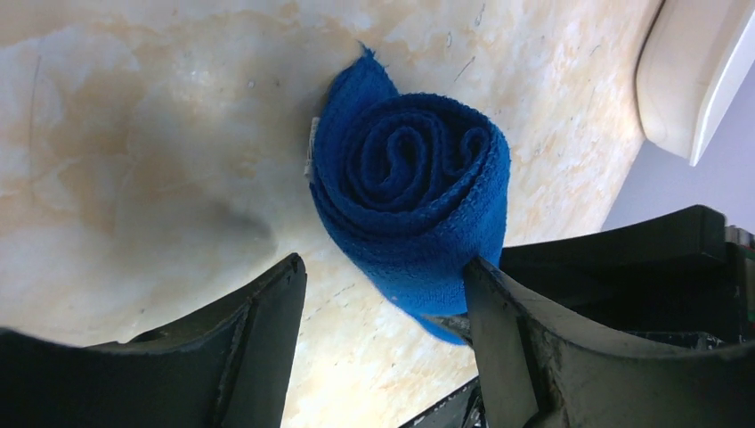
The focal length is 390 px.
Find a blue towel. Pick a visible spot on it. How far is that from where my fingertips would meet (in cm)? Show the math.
Where the fingertips would meet: at (383, 264), depth ≈ 14.9 cm
Blue towel: at (409, 151), depth ≈ 14.0 cm
Ahead = object depth − fingertip depth = 14.0 − 14.9 = -0.9 cm
Right of the fingertips ≈ 1.0 cm
Down from the fingertips ≈ -4.2 cm
Distance = √(ahead² + right² + down²) = √((-0.9)² + 1.0² + (-4.2)²) = 4.4 cm
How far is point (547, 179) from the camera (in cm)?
36.5
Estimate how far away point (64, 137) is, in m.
0.09
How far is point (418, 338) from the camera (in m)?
0.29
